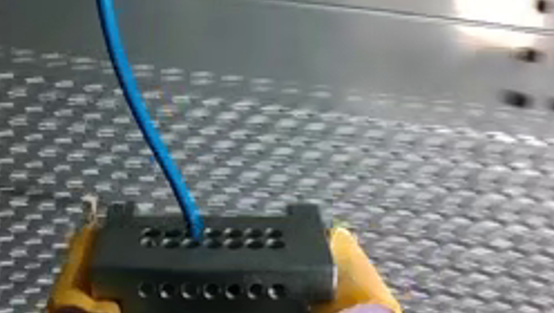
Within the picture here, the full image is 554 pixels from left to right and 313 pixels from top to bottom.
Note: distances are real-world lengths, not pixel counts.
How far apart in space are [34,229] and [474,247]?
12.32 inches

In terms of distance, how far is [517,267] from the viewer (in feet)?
1.636

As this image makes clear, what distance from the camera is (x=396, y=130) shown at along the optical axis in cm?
46.2

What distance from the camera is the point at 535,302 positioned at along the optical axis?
50.8 cm

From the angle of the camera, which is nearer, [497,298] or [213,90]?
[213,90]

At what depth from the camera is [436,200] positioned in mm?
480

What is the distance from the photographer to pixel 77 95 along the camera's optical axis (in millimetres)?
441

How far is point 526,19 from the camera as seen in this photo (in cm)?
44.5

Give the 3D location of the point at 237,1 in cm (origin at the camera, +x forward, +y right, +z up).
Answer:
(42.9, -2.5, 9.9)

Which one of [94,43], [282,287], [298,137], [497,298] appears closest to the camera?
[282,287]

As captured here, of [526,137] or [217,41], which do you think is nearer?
[217,41]

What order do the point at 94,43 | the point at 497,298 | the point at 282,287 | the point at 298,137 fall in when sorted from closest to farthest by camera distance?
the point at 282,287 < the point at 94,43 < the point at 298,137 < the point at 497,298

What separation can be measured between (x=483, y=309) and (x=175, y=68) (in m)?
0.282

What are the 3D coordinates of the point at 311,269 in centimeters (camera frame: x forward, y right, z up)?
(11.3, 0.6, -1.9)

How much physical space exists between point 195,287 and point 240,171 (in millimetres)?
354

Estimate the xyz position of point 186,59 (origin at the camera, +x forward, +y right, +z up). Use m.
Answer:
(0.438, -0.059, 0.064)

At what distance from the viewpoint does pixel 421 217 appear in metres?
0.483

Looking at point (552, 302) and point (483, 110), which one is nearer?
point (483, 110)

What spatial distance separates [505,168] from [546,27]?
9.5 centimetres

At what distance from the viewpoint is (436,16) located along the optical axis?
44.2 centimetres

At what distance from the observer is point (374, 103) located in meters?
0.456

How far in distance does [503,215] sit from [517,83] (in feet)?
0.303

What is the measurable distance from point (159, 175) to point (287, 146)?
3.56 inches
